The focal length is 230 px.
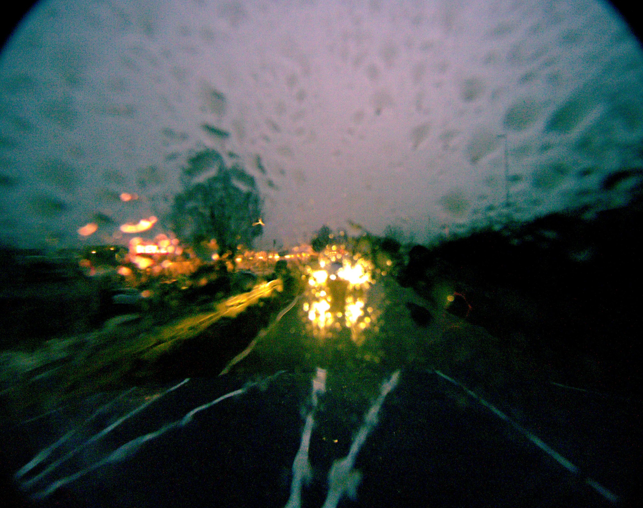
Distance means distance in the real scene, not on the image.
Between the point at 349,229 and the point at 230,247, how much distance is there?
36245 mm

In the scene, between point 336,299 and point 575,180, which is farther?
point 336,299

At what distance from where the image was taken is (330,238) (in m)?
35.1

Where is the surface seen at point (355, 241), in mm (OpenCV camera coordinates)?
(6608, -3042, 45922)

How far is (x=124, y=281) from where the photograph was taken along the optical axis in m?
35.9

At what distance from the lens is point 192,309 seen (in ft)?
51.9

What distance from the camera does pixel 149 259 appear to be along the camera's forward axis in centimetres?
3921

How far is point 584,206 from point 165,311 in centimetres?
2002

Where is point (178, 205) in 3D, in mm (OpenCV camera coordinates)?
(-6009, -2117, 9441)

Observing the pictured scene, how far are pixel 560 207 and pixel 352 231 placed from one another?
4444cm

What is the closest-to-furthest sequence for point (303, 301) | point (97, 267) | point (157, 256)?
point (303, 301) < point (97, 267) < point (157, 256)

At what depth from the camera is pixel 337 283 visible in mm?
9730

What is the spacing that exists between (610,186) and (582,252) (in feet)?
2.56

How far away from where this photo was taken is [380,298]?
8.43 m

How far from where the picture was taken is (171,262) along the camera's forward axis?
42.7 metres

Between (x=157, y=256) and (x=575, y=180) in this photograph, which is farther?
(x=157, y=256)

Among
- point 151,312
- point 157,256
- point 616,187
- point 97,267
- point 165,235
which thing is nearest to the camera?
point 616,187

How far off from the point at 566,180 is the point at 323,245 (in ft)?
101

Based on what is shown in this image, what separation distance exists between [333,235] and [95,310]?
26692mm

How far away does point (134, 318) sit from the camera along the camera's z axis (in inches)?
575

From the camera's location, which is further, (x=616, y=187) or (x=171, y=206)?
(x=171, y=206)

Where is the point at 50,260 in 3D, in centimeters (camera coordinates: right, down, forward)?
(-3452, 56, 2865)

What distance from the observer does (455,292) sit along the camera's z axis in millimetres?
8556
